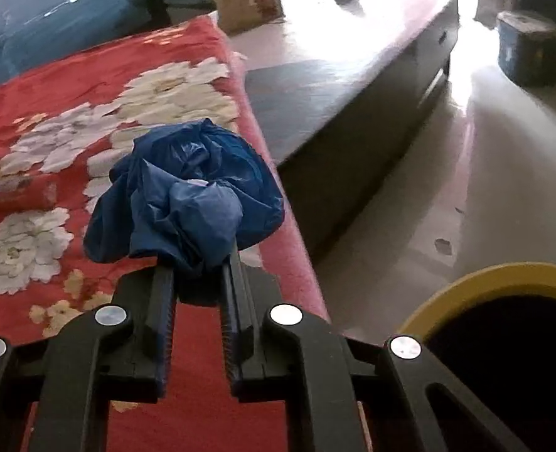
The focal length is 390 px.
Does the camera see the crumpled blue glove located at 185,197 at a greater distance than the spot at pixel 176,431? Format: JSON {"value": false}
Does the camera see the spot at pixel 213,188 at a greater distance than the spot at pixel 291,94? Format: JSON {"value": false}
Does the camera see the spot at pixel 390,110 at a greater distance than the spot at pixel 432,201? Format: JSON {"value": false}
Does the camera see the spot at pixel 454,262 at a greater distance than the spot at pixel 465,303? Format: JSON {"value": true}
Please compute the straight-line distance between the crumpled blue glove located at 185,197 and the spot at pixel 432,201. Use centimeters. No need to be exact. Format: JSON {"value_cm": 103}
